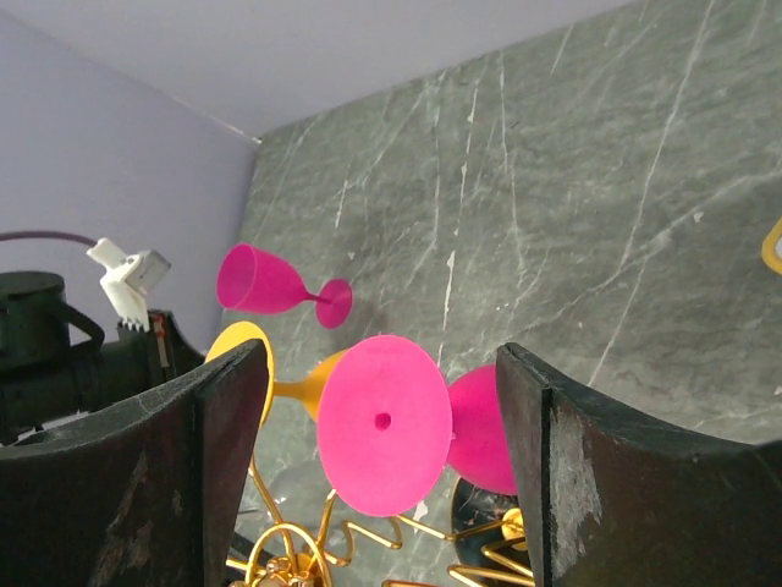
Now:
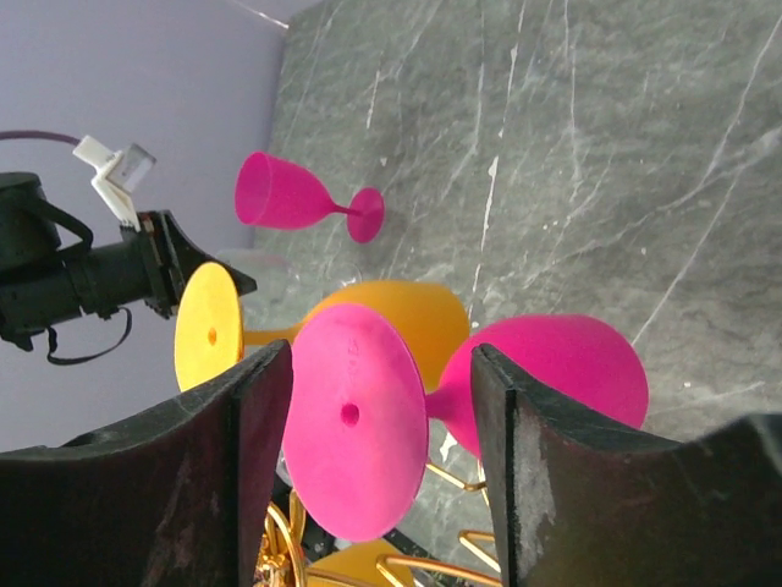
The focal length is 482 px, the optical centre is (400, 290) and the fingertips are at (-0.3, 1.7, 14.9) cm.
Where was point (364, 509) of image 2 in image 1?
[396, 488]
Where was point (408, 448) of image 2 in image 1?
[435, 441]
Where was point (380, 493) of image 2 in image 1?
[410, 476]
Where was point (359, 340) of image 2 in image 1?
[391, 363]
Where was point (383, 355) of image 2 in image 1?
[412, 373]
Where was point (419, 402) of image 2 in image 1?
[445, 407]
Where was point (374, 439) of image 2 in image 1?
[404, 437]
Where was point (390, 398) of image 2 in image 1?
[419, 405]
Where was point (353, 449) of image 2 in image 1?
[386, 446]
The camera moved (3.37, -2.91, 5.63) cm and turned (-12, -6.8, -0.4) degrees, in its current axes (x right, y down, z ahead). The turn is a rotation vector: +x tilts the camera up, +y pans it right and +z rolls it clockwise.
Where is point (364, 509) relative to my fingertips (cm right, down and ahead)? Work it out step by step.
In image 1: (396, 488)
Lens distortion: small
Corrected for the turn = (396, 488) rotated by (12, 6.8, 0.4) degrees = (451, 379)
Parallax in y = 379 - 509 = -130 px
Pixels from centre = 379 - 290 = 89 px
Depth = (focal length · move down - pixels from centre · move ahead) / parallax = (482 · (-2.91) - 89 · 5.63) / (-130) = (-1402.62 - 501.07) / (-130) = -1903.69 / (-130) = 14.6 cm
Right of the camera = (x - centre x) · depth / focal length = (364 - 400) · 14.6 / 482 = -1.1 cm
Down from the camera = (y - centre y) · depth / focal length = (509 - 290) · 14.6 / 482 = 6.6 cm
Offset = (right, down, depth) - fingertips = (-1.1, 6.6, 14.6) - (-0.3, 1.7, 14.9) = (-0.8, 4.9, -0.3) cm
Between the fingers? no
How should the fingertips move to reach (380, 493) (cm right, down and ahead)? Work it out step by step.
In image 1: (410, 476)
Lens distortion: small
Corrected for the turn = (410, 476) rotated by (12, 6.8, 0.4) degrees = (465, 369)
Parallax in y = 369 - 493 = -124 px
Pixels from centre = 369 - 290 = 79 px
Depth = (focal length · move down - pixels from centre · move ahead) / parallax = (482 · (-2.91) - 79 · 5.63) / (-124) = (-1402.62 - 444.77) / (-124) = -1847.39 / (-124) = 14.9 cm
Right of the camera = (x - centre x) · depth / focal length = (380 - 400) · 14.9 / 482 = -0.6 cm
Down from the camera = (y - centre y) · depth / focal length = (493 - 290) · 14.9 / 482 = 6.3 cm
Offset = (right, down, depth) - fingertips = (-0.6, 6.3, 14.9) - (-0.3, 1.7, 14.9) = (-0.3, 4.6, 0.0) cm
Between the fingers? no
